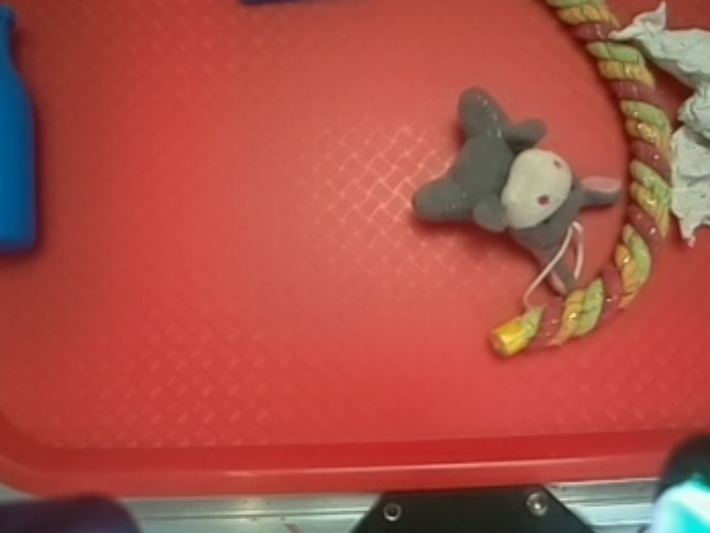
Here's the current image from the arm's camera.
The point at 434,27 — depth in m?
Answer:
0.309 metres
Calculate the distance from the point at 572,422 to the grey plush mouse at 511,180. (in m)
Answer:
0.110 metres
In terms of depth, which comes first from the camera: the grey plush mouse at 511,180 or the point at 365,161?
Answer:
the grey plush mouse at 511,180
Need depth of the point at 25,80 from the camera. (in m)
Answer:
0.319 metres
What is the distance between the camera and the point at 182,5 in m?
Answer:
0.318 metres
